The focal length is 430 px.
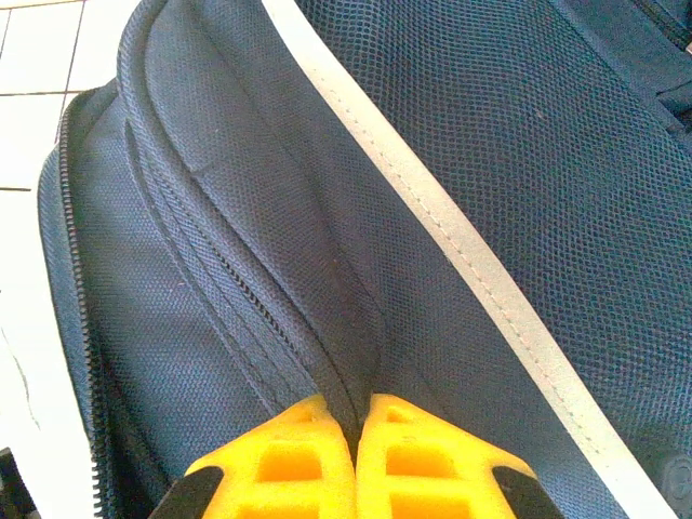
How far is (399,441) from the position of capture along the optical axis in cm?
7.0

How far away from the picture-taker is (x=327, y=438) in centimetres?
7.1

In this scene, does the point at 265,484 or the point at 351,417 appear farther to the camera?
the point at 351,417

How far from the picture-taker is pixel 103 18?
417 mm

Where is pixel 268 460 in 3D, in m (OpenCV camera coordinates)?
(-0.012, 0.032, 0.068)

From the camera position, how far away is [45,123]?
41.7 cm

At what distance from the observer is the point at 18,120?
1.403 feet

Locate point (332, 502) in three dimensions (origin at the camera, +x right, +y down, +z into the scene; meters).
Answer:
(-0.002, 0.031, 0.054)

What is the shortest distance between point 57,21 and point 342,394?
20.92 inches

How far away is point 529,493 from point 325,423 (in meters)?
0.035

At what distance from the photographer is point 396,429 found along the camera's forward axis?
0.239 ft

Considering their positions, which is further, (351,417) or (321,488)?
(351,417)

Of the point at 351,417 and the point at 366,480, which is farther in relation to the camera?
the point at 351,417

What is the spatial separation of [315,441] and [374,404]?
0.058 feet

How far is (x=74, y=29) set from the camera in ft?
1.396

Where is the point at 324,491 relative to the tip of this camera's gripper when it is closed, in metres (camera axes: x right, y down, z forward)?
(-0.005, -0.004, -0.036)

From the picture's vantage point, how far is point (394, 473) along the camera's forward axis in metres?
0.068

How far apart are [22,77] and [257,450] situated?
0.535 meters

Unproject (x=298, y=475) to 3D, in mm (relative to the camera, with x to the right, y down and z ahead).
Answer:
(-8, 35, 71)

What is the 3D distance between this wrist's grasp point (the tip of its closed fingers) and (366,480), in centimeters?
3.4

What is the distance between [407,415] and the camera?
0.079m

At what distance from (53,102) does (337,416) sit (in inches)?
19.01

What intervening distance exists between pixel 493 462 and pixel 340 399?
0.033m
